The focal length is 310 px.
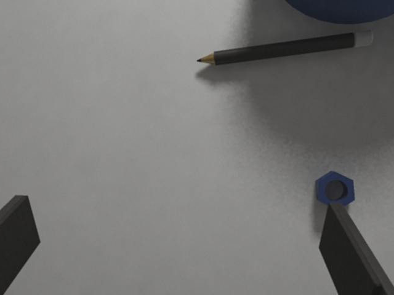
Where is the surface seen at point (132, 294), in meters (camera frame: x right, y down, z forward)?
(-0.042, 0.095, 0.206)

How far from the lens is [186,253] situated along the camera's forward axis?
0.655ft

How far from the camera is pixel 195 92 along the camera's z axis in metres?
0.203

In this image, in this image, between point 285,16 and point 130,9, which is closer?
point 285,16

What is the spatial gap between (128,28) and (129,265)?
0.513 feet

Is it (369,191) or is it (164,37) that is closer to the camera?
(369,191)

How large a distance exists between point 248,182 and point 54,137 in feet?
0.443

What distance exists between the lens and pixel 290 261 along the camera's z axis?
187 millimetres

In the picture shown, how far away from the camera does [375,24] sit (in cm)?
18.3

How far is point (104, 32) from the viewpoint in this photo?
217 mm

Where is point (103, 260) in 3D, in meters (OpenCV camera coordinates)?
(-0.061, 0.074, 0.211)

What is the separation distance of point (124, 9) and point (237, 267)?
184 mm

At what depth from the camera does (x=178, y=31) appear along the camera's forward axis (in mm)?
207

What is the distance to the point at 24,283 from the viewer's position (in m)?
0.221

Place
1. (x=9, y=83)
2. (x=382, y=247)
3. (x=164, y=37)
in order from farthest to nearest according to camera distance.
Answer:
(x=9, y=83), (x=164, y=37), (x=382, y=247)

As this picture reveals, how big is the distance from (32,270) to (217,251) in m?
0.128

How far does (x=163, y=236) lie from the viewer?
203 mm
